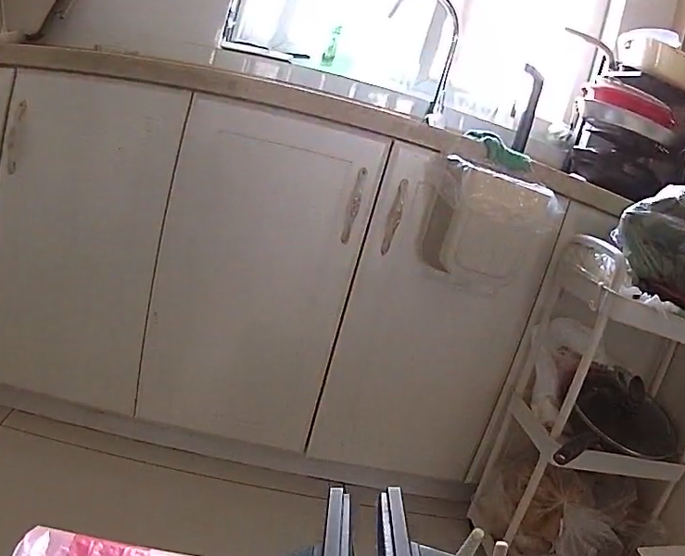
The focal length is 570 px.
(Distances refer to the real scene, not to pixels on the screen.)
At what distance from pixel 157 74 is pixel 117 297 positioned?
1.425ft

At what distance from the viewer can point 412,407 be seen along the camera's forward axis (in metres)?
1.163

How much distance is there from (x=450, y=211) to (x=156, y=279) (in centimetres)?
56.0

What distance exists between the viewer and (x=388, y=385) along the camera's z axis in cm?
114.6

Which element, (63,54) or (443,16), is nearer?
(63,54)

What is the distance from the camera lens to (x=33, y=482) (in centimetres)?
93.5

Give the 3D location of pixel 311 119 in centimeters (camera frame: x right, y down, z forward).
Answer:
(-5.5, -28.8, 100.6)

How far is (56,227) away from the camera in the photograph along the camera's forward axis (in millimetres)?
1013

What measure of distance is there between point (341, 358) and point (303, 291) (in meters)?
0.156

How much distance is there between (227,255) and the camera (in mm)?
1057

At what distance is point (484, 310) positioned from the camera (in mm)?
1110

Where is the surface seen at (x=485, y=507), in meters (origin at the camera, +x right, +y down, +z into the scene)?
(0.298, 0.470, 1.091)

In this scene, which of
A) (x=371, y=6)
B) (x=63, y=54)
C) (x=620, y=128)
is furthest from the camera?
(x=371, y=6)

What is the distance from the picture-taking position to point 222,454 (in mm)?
1173

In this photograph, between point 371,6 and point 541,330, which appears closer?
point 541,330

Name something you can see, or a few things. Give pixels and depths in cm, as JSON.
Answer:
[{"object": "white rack", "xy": [619, 463], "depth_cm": 93.2}]

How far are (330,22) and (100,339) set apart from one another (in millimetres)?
1064

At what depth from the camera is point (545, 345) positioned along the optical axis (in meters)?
1.062
